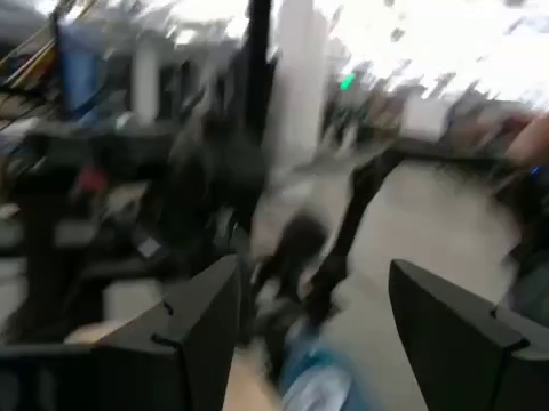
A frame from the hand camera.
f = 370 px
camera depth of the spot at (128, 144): 33.6 centimetres
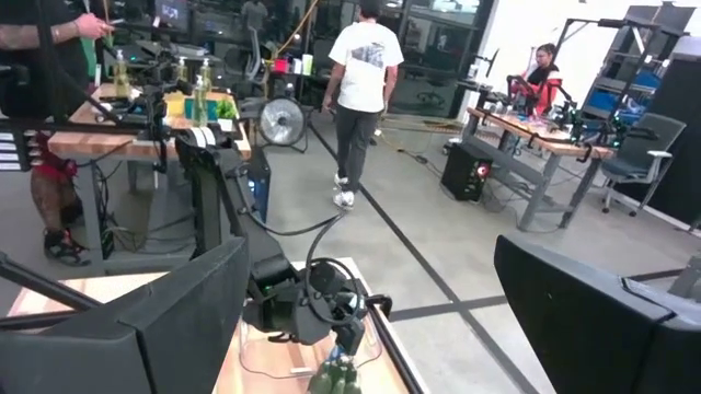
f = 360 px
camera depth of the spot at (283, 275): 54.3 centimetres
